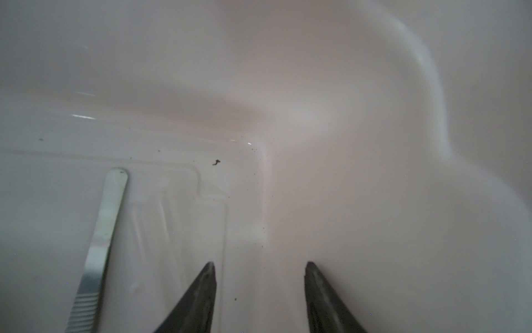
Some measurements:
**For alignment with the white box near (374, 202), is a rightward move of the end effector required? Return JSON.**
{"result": true}

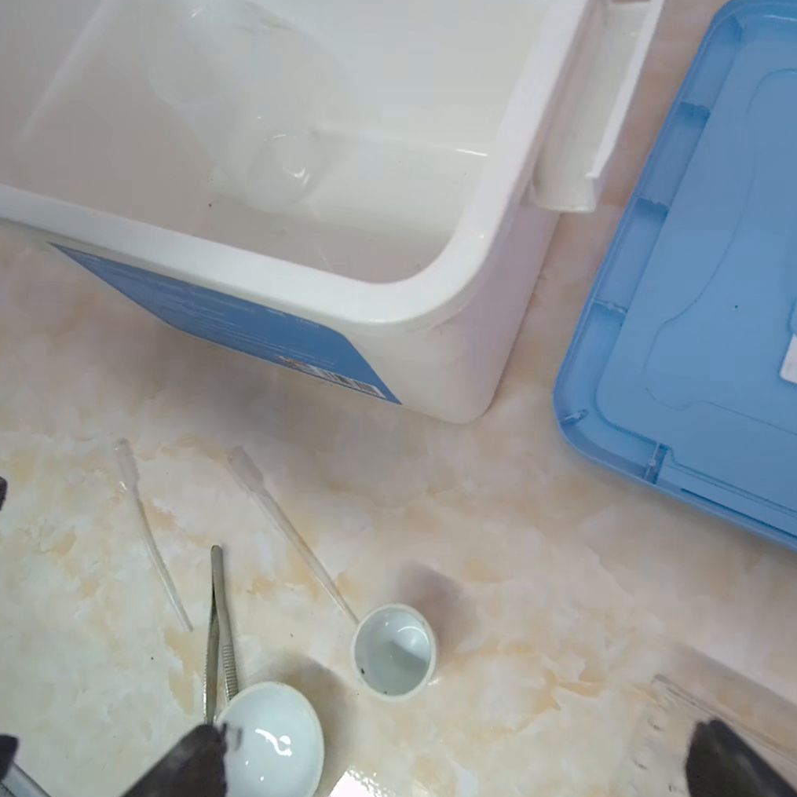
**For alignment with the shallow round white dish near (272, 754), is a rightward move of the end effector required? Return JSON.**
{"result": false}

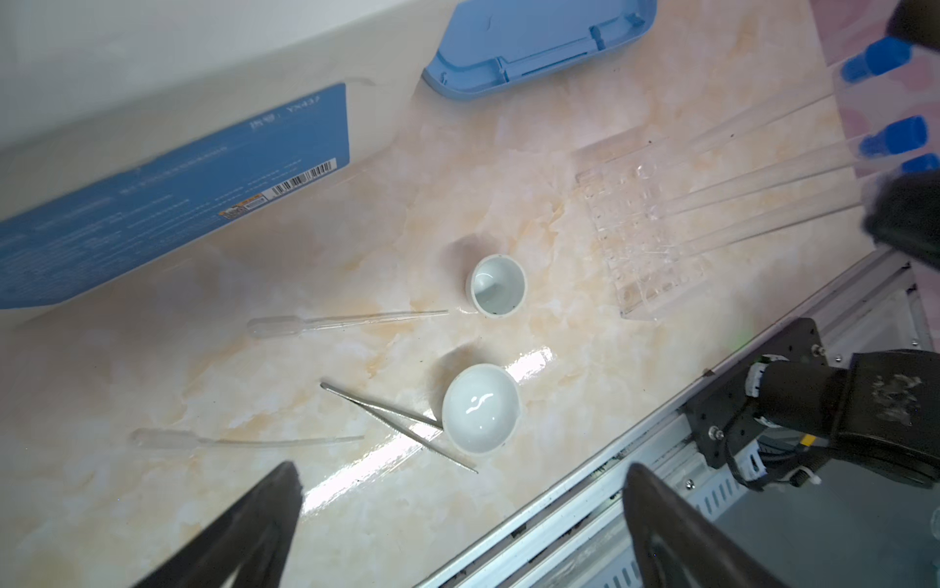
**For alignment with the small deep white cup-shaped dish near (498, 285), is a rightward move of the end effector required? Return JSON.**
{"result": true}

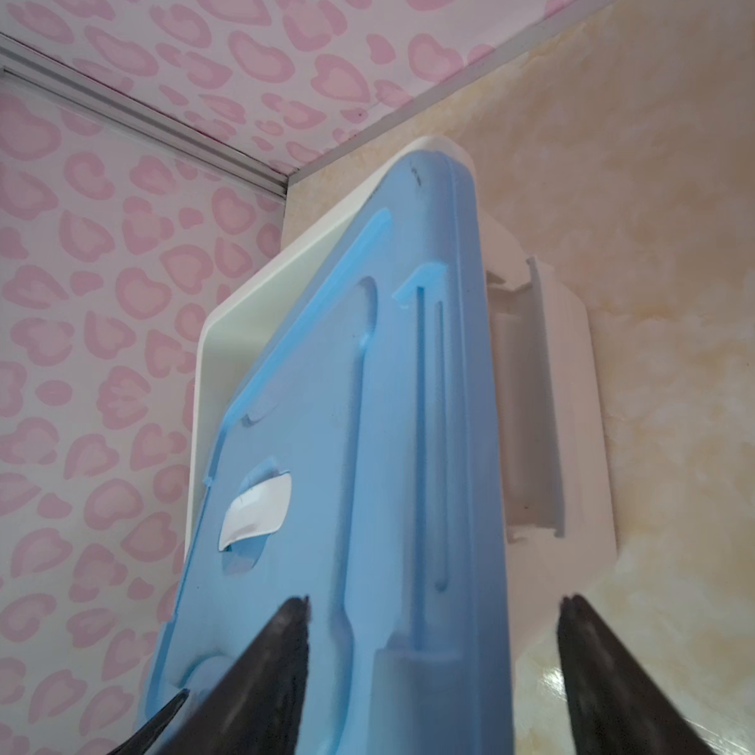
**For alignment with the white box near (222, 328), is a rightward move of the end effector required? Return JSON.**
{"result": false}

